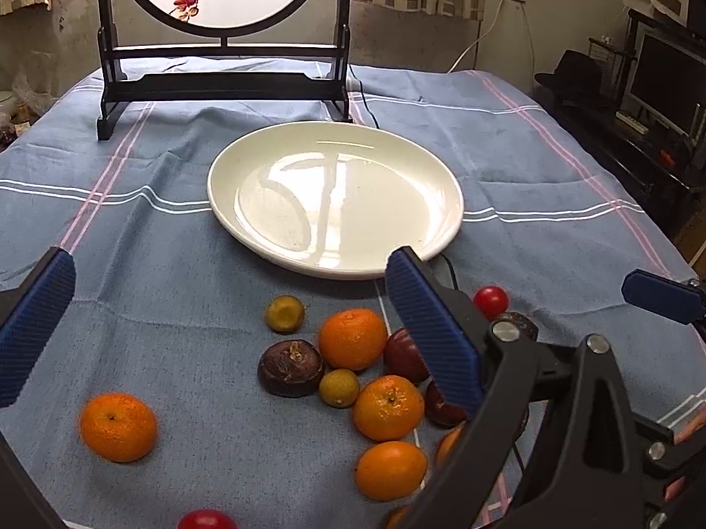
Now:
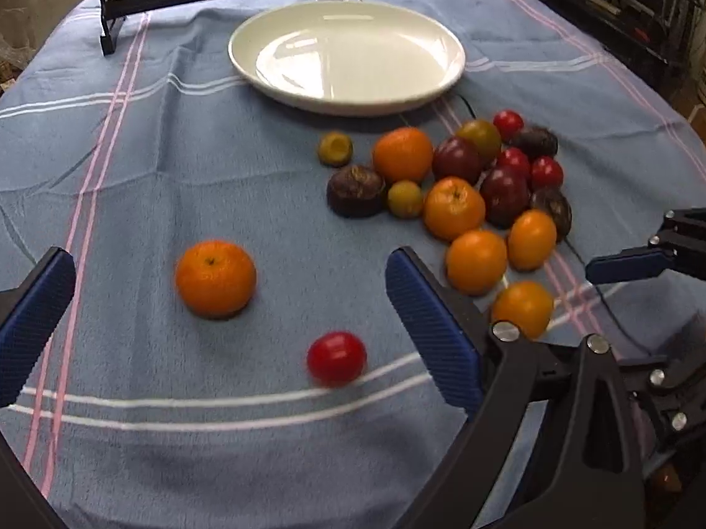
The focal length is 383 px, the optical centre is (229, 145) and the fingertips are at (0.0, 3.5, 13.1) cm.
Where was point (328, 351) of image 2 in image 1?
[197, 527]
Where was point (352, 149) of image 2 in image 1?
[303, 317]
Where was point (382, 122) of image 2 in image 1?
[349, 287]
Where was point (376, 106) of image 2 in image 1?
[345, 272]
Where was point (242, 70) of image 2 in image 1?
[213, 202]
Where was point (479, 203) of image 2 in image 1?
[417, 408]
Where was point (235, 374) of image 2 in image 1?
[114, 514]
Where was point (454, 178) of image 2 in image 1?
[397, 378]
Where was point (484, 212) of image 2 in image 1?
[422, 415]
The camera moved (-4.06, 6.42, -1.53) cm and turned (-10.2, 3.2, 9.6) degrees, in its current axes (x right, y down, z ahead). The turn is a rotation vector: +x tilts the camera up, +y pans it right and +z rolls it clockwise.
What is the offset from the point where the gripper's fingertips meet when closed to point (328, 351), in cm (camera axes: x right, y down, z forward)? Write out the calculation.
In image 1: (197, 527)
Lens distortion: large, but it mostly cancels out here
Without the rotation = (197, 527) rotated by (10.2, -3.2, -9.6) degrees = (232, 413)
Shift in x = 232 − 328 = -96 px
Pixels from centre = 232 − 229 = 3 px
Depth = (focal length × move right − pixels from centre × move ahead) / shift = (383 × (-4.06) − 3 × (-1.53)) / (-96) = (-1554.98 − (-4.59)) / (-96) = -1550.39 / (-96) = 16.1 cm
Right of the camera ≈ 4.8 cm
Down from the camera ≈ 10.0 cm
From the fingertips = (right, down, depth) − fingertips = (4.8, 10.0, 16.1) − (0.0, 3.5, 13.1) = (4.8, 6.5, 3.0) cm
Between the fingers? no
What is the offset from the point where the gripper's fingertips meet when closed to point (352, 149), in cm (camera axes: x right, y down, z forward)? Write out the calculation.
In image 1: (303, 317)
Lens distortion: too large to triangulate
Depth ≈ 28.2 cm
Right of the camera ≈ 9.4 cm
Down from the camera ≈ 0.3 cm
From the fingertips = (right, down, depth) − fingertips = (9.4, 0.3, 28.2) − (0.0, 3.5, 13.1) = (9.4, -3.2, 15.1) cm
Between the fingers? no
